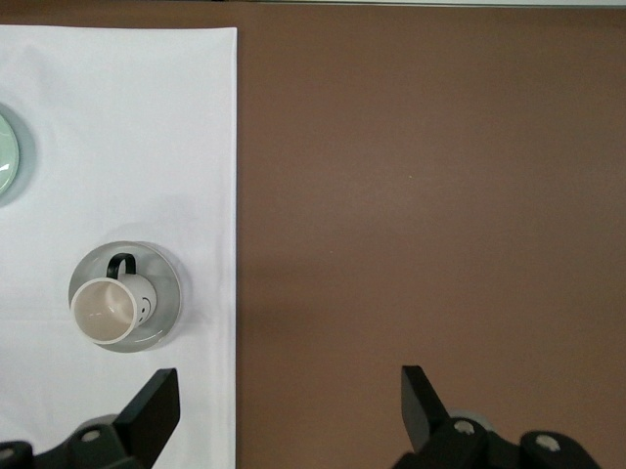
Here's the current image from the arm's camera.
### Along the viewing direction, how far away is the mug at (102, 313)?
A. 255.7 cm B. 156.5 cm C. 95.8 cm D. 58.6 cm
D.

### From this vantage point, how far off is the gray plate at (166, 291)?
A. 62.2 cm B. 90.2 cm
A.

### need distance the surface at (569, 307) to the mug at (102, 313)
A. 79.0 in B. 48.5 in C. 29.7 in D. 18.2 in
C.

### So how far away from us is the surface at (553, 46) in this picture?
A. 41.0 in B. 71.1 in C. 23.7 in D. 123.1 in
C.

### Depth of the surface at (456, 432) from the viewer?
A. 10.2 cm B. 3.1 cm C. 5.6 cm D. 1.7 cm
A.

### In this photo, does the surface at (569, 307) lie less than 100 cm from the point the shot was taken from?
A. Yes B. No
A.

